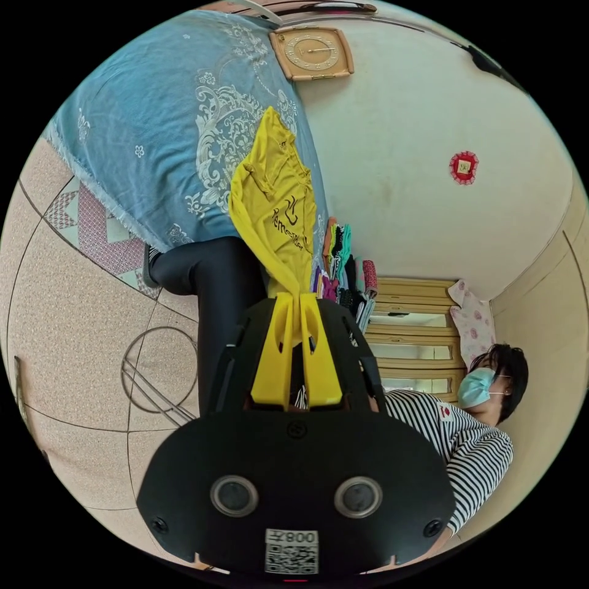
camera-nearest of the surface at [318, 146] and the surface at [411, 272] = surface at [318, 146]
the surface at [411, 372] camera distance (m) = 1.77
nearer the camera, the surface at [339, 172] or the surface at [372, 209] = surface at [339, 172]
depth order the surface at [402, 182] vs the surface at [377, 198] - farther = surface at [377, 198]
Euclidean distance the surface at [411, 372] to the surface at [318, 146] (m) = 2.57
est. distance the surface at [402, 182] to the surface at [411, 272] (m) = 1.45
